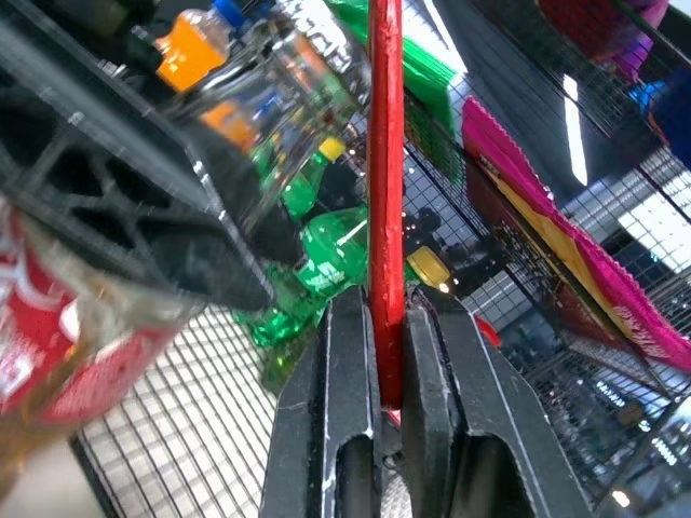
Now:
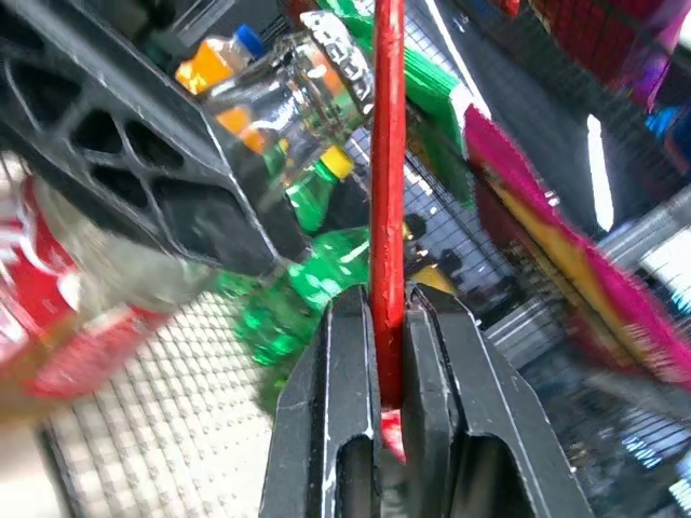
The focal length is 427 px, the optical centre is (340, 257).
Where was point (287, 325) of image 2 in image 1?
[286, 307]
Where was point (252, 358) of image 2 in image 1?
[254, 340]
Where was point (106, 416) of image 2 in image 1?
[126, 408]
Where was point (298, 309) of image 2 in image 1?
[297, 292]
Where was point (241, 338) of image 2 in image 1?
[242, 321]
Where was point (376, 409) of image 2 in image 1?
on the gripper
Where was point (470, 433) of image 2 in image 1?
on the gripper
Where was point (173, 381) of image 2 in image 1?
[183, 369]
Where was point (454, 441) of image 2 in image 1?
on the gripper
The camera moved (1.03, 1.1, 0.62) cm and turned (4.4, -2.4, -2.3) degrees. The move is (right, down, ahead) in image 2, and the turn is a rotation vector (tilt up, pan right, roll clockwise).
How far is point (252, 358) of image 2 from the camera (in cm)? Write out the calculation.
Same point in image 1: (254, 340)
Lens distortion: small
Corrected for the turn = (254, 340) rotated by (-4.4, 2.4, 2.3) degrees = (267, 371)
Parallax in x = 267 - 252 = 15 px
Pixels from centre = 267 - 340 = -73 px
Depth = (focal length * move right - pixels from centre * move ahead) / parallax = (427 * 1.03 - (-73) * 0.62) / 15 = (439.81 - (-45.26)) / 15 = 485.07 / 15 = 32.3 cm
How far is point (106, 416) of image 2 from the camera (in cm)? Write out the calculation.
Same point in image 1: (126, 408)
Lens distortion: small
Corrected for the turn = (126, 408) rotated by (-4.4, 2.4, 2.3) degrees = (135, 434)
Parallax in x = 135 - 106 = 29 px
Pixels from centre = 135 - 340 = -205 px
Depth = (focal length * move right - pixels from centre * move ahead) / parallax = (427 * 1.03 - (-205) * 0.62) / 29 = (439.81 - (-127.1)) / 29 = 566.91 / 29 = 19.5 cm
